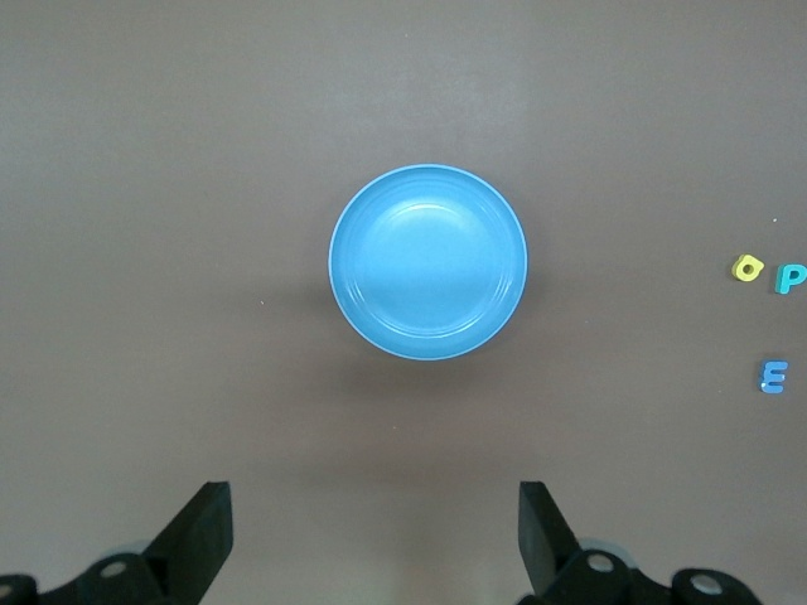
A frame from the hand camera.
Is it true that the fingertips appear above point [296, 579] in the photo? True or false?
True.
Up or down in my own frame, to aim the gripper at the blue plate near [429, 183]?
Up.
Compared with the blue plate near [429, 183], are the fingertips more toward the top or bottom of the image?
Bottom.
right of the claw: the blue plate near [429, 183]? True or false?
True.
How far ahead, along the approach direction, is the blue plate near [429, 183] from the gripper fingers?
13.0 inches.
